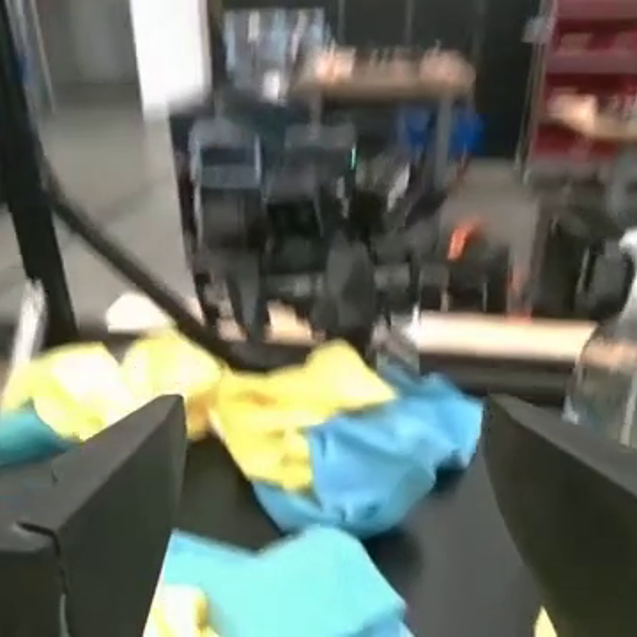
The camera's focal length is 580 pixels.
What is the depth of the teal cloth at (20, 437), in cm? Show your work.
Real span ≈ 5.1 cm
Edge pixels: (13, 412), (28, 461)
Apparent span = √((28 - 13)² + (461 - 412)²) = 51 px
Distance from the camera = focal length × real span / apparent span = 580 × 5.1 / 51 = 58.0 cm
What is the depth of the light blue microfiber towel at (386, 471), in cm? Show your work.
Real span ≈ 9.6 cm
Edge pixels: (336, 416), (414, 503)
Apparent span = √((414 - 336)² + (503 - 416)²) = 117 px
Distance from the camera = focal length × real span / apparent span = 580 × 9.6 / 117 = 47.6 cm
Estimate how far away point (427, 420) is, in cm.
55.9
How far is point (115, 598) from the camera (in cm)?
7.7
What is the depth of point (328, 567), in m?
0.374
